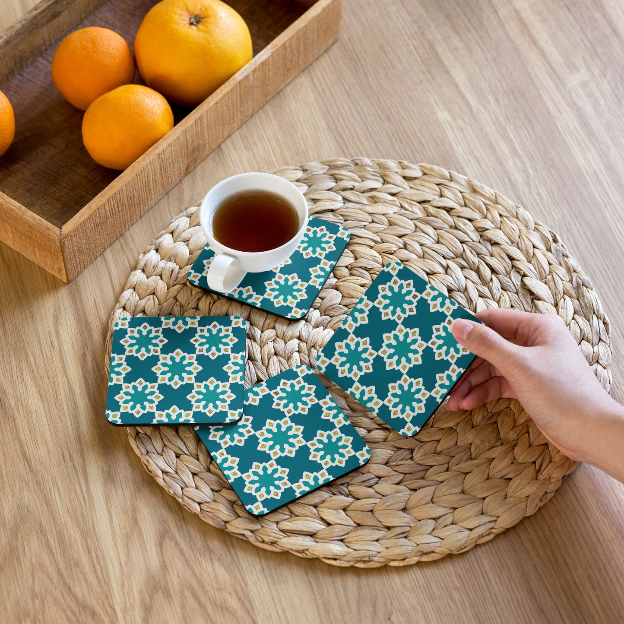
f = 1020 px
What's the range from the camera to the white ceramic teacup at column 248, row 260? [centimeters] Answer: Around 70.8 centimeters.
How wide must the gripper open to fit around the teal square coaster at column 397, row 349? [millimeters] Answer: Around 101 millimeters.
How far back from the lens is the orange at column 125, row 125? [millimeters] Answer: Around 753 millimeters.
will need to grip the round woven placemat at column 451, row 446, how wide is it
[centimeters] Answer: Around 33.2 centimeters.
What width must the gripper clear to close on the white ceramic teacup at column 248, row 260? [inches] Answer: Around 2.9 inches.
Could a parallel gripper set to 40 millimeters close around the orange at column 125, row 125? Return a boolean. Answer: False
